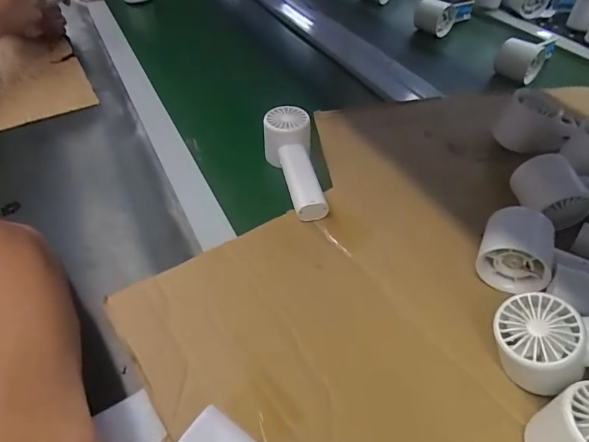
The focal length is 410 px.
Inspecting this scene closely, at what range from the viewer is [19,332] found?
256 mm

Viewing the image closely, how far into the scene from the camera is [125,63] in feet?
2.24

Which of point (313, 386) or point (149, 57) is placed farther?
point (149, 57)

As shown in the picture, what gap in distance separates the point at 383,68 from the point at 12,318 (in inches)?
25.86

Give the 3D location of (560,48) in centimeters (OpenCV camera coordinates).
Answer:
(47.9, -31.0, 72.0)

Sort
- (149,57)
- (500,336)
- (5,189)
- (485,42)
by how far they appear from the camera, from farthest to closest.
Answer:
(149,57), (485,42), (5,189), (500,336)

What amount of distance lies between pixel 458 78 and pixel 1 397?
0.89 metres

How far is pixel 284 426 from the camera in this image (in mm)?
285

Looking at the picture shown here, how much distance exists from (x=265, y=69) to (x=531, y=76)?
546 mm

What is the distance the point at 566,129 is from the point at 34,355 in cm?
54.9

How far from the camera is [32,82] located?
0.63 meters

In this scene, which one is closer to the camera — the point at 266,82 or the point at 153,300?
the point at 153,300

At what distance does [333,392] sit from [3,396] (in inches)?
8.01

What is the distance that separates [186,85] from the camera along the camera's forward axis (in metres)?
1.03

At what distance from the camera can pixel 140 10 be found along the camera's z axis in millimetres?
917

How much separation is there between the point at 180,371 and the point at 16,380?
0.363 ft

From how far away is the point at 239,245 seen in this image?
1.296ft

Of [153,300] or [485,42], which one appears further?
[485,42]

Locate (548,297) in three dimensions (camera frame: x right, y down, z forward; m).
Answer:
(0.179, 0.054, 0.287)

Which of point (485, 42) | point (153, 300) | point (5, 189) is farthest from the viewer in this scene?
point (485, 42)

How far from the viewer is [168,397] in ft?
0.97

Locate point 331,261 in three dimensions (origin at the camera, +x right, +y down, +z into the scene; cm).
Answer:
(3.5, 3.9, 39.4)

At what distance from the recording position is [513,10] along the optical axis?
830 millimetres
